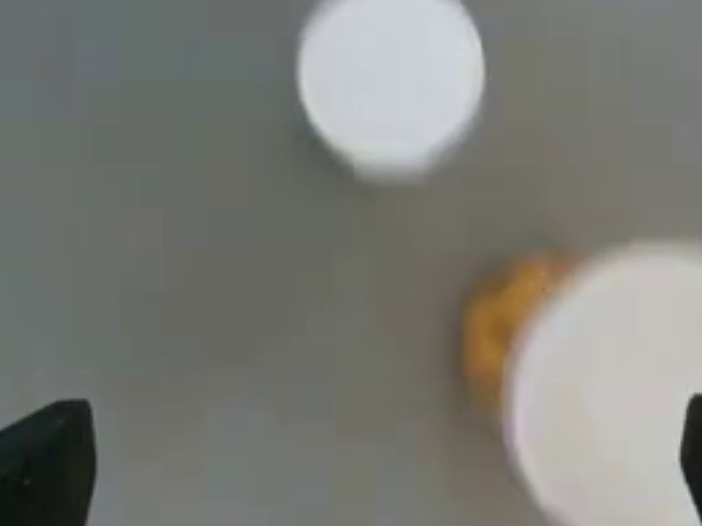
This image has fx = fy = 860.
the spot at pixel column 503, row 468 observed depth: 0.200 m.
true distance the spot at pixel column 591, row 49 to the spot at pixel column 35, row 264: 0.134 m.
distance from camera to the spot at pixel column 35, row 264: 0.195 m.
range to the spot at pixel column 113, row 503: 0.199 m.
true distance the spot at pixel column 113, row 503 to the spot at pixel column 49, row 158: 0.081 m.
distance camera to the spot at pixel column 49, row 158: 0.194 m.
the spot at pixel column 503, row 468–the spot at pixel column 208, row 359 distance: 0.073 m.
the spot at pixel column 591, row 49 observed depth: 0.196 m.
